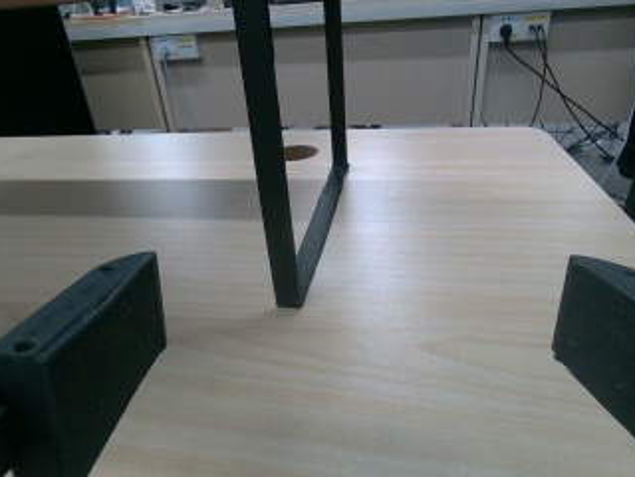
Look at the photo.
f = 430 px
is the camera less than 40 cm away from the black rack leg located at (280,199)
yep

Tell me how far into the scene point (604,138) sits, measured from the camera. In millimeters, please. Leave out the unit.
1461

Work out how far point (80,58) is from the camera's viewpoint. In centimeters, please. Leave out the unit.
166.2

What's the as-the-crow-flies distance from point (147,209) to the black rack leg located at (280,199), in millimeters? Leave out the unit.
217

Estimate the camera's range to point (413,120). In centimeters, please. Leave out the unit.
155.6

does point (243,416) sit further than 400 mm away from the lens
nope

